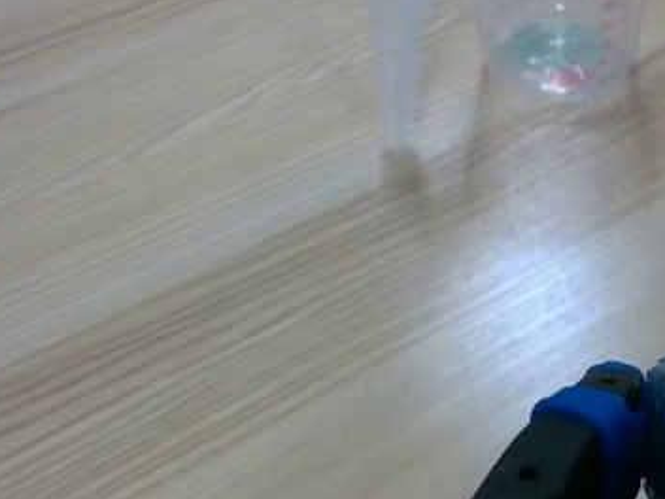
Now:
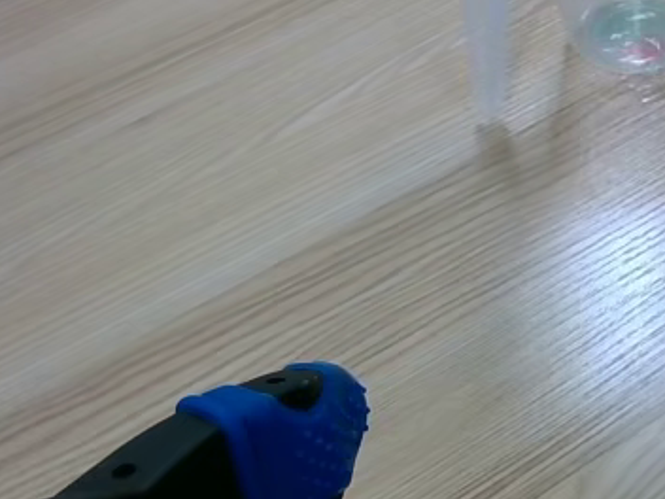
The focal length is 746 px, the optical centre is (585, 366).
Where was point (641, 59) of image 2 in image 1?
[563, 87]
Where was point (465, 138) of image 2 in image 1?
[371, 164]
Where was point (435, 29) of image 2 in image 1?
[337, 39]
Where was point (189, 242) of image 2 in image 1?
[36, 271]
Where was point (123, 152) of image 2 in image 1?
out of view
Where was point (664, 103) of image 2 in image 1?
[588, 136]
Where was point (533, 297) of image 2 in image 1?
[445, 347]
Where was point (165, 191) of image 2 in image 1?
[6, 208]
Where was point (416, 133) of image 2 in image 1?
[314, 155]
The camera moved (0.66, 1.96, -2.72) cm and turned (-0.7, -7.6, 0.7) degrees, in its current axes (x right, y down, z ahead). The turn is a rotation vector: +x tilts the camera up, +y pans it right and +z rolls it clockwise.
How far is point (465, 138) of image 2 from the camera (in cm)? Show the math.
In image 1: (371, 164)
Lens distortion: small
Corrected for the turn = (371, 164) rotated by (0.7, 7.6, -0.7) degrees = (472, 162)
Shift in y = 162 - 138 = 24 px
Pixels from centre = 162 - 366 = -204 px
Depth = (focal length * move down - pixels from centre * move ahead) / shift = (746 * 1.96 - (-204) * (-2.72)) / 24 = (1462.16 - 554.88) / 24 = 907.28 / 24 = 37.8 cm
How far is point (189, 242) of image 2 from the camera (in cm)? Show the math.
In image 1: (36, 271)
Lens distortion: too large to triangulate
Estimated depth: about 35.3 cm
